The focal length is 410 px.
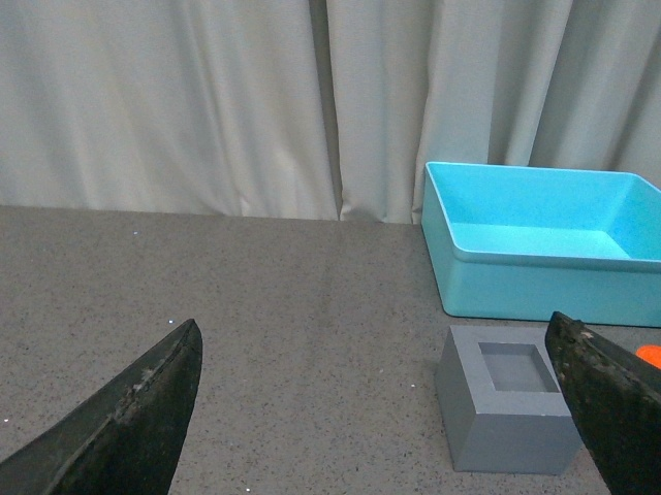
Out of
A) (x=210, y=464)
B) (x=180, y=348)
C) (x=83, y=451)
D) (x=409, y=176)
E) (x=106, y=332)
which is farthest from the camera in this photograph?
(x=409, y=176)

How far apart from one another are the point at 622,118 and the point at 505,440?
552mm

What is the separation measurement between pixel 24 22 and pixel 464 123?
1.979 feet

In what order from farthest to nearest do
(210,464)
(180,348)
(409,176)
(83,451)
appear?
(409,176)
(210,464)
(180,348)
(83,451)

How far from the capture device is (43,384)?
397 millimetres

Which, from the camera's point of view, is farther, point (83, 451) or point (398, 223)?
point (398, 223)

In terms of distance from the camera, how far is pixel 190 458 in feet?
1.115

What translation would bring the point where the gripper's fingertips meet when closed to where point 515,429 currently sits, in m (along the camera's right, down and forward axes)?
(0.127, 0.112, 0.201)

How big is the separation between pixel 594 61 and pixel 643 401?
634 millimetres

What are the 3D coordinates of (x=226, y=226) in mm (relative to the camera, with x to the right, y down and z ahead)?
(-164, -44, 657)

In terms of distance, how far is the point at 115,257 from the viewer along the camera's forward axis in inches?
22.70

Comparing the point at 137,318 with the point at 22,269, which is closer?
the point at 137,318

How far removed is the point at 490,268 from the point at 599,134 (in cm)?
35.0

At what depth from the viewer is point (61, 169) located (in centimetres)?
64.8

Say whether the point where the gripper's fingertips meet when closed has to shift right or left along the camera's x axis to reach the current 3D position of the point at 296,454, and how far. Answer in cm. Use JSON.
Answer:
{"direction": "left", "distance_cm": 3.8}

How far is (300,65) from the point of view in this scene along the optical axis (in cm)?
53.8

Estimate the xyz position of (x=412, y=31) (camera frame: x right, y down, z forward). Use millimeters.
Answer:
(108, -290, 534)

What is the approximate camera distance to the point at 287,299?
512mm

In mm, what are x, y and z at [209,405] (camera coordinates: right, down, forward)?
(-112, 142, 382)

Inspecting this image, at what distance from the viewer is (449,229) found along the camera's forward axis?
1.519 feet

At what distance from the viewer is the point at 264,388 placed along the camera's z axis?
1.315 ft

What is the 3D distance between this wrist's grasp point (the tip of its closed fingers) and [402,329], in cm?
38.7

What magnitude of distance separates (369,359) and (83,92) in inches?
21.21

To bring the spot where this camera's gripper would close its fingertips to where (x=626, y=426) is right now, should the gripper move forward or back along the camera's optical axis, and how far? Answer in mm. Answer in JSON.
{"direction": "back", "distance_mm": 26}

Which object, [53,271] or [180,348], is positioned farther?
[53,271]

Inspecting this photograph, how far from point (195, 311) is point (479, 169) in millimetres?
454

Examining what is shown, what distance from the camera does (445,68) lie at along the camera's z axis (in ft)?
1.739
